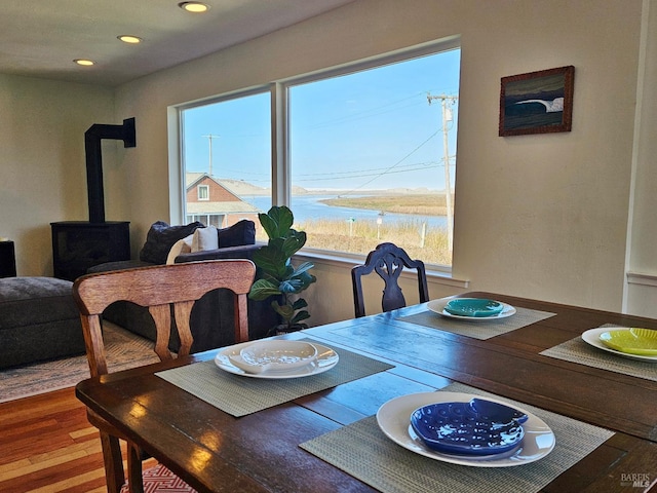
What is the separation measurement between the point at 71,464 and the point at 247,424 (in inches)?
68.3

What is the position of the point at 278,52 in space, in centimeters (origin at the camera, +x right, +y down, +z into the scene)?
(-38, -148, 391)

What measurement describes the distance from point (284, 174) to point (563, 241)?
2356 millimetres

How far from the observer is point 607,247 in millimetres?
2289

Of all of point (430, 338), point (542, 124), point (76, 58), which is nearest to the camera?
point (430, 338)

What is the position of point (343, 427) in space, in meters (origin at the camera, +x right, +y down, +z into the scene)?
(0.03, 0.31, 0.88)

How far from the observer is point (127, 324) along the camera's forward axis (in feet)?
14.2

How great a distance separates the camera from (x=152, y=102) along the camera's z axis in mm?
5461

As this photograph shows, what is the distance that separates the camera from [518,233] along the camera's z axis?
102 inches

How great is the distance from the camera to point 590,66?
2289mm

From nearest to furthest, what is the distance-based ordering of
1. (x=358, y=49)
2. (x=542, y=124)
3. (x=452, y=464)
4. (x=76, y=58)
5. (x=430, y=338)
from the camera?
(x=452, y=464) → (x=430, y=338) → (x=542, y=124) → (x=358, y=49) → (x=76, y=58)

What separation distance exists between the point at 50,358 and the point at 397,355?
3.06 meters

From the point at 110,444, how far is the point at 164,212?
4482 mm

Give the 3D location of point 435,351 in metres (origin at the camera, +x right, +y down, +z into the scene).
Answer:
(0.27, 0.27, 1.31)

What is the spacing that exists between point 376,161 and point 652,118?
1.69 m

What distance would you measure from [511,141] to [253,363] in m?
1.97

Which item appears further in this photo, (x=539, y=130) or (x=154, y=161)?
(x=154, y=161)

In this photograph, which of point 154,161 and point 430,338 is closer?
point 430,338

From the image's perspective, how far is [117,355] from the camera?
3.62 m

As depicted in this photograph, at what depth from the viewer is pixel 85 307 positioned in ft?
4.03

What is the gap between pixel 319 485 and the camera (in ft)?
2.36

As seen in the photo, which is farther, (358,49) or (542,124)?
(358,49)

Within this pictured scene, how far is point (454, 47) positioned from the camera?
2.92m
